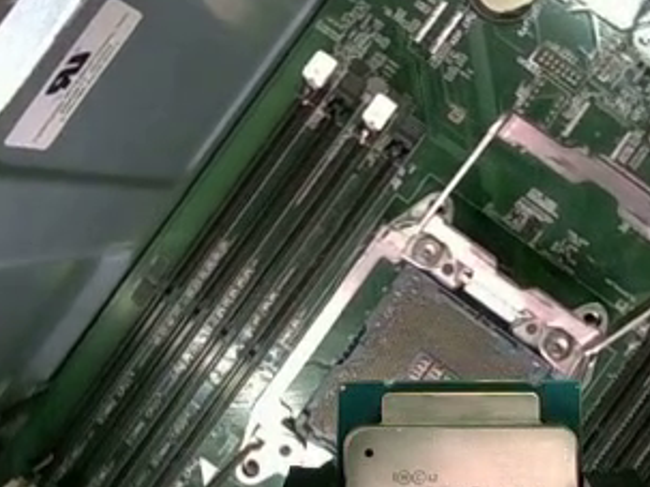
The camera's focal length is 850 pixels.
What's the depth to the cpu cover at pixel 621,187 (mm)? 243
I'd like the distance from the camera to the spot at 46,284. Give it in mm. 216
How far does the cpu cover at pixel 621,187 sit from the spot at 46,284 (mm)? 159
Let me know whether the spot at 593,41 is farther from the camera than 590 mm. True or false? false
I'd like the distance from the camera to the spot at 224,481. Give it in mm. 237
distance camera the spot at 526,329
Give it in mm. 243
